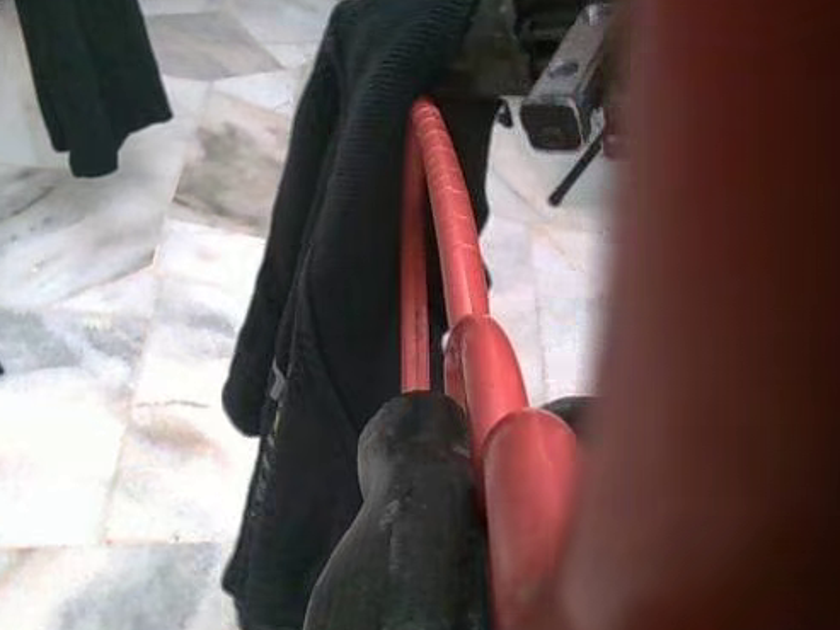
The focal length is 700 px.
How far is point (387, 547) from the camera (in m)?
0.068
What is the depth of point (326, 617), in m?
0.067
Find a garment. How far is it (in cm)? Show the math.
Position in the image: (89, 48)
Opposite edges: (35, 79), (151, 44)
Span in pixels = √((151 − 35)² + (79 − 44)²) = 121 px
True span ≈ 15.0 cm
Depth = focal length × true span / span in pixels = 700 × 15.0 / 121 = 86.8 cm
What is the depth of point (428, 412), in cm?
9.0
